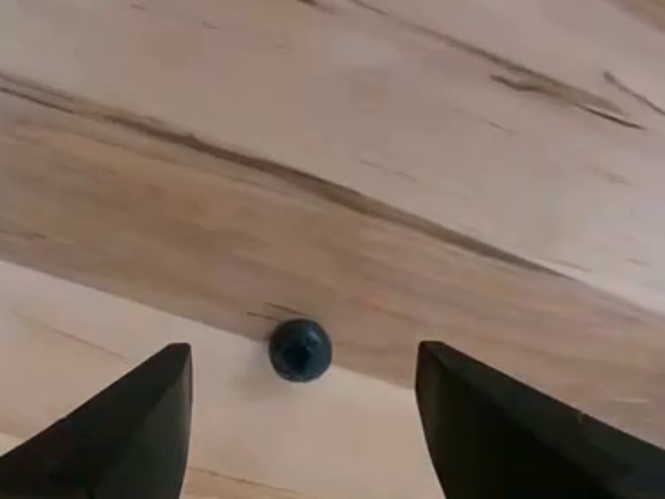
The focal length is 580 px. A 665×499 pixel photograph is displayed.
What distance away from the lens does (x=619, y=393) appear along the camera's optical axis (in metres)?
0.177

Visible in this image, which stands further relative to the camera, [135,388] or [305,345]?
[305,345]

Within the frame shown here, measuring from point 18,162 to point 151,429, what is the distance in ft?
0.242

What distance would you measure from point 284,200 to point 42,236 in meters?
0.055

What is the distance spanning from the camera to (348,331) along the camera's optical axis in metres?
0.151

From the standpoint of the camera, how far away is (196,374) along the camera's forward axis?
147mm

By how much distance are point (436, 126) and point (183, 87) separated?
2.19 inches

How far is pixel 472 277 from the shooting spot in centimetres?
15.1

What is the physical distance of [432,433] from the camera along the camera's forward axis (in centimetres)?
9.9

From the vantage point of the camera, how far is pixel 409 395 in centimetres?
16.3

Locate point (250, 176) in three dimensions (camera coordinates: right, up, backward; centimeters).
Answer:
(-1.9, 1.6, -12.9)

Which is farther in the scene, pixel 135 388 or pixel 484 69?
pixel 484 69

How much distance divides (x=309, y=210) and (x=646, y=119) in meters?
0.079

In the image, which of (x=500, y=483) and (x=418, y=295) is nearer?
(x=500, y=483)

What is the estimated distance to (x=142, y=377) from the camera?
0.085 meters

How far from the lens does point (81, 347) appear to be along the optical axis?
0.136 metres

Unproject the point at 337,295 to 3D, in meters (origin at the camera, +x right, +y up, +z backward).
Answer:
(0.001, -0.011, -0.146)

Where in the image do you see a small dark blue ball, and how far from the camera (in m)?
(300, 352), 0.142 m
